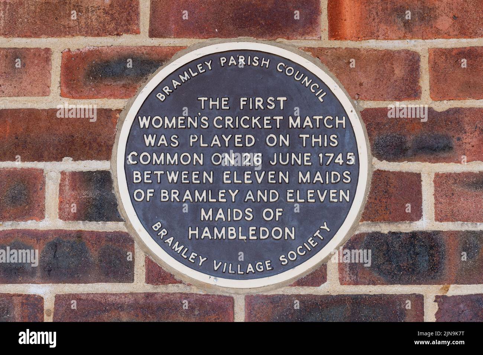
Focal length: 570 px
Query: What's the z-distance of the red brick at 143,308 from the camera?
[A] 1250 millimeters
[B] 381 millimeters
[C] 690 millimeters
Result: C
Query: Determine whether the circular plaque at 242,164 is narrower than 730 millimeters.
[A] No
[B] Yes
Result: B
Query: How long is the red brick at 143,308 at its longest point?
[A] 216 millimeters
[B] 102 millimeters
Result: A
